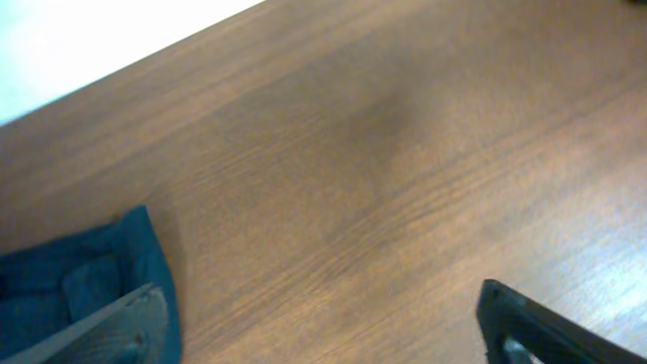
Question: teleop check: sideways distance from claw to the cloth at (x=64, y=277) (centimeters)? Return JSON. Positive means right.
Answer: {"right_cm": -26.9}

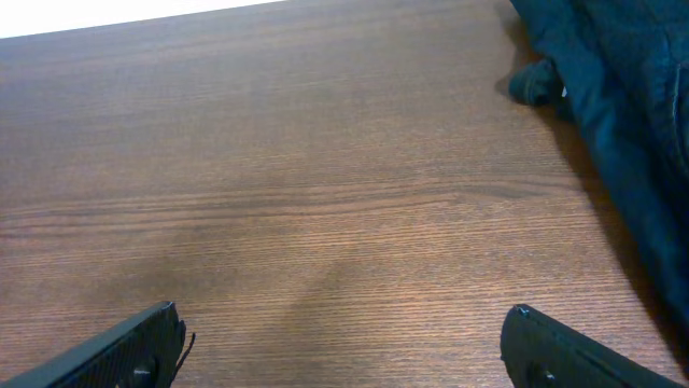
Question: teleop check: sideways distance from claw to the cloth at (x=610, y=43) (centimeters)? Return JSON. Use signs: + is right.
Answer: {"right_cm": 21.2}

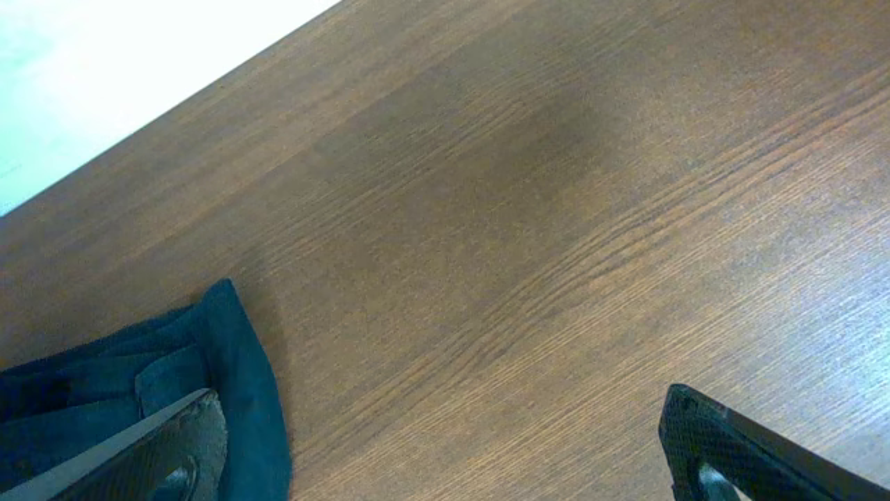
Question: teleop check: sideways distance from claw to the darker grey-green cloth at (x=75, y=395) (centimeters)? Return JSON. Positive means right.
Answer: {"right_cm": -30.6}

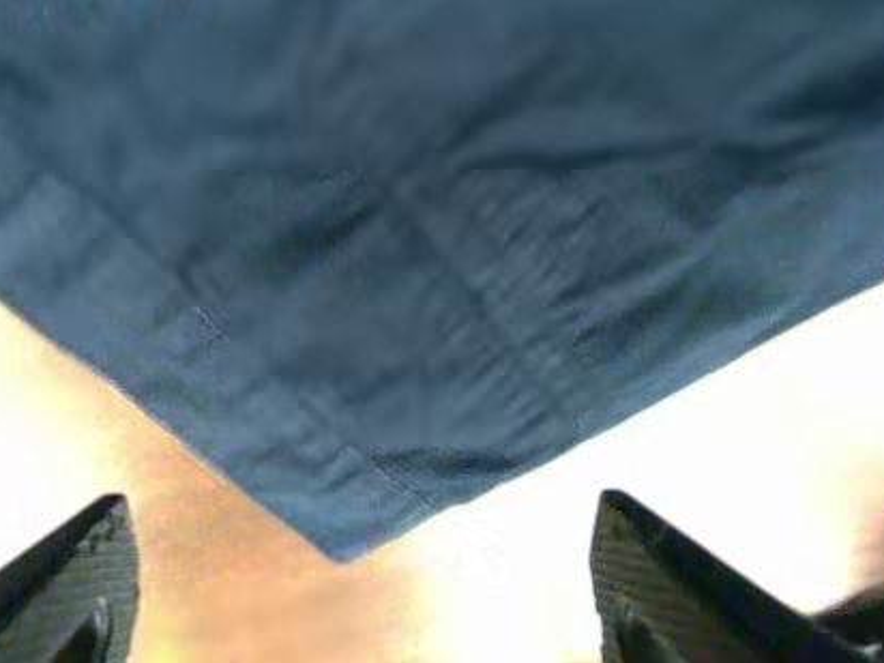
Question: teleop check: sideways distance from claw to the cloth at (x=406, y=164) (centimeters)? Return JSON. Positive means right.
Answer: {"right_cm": 1.0}

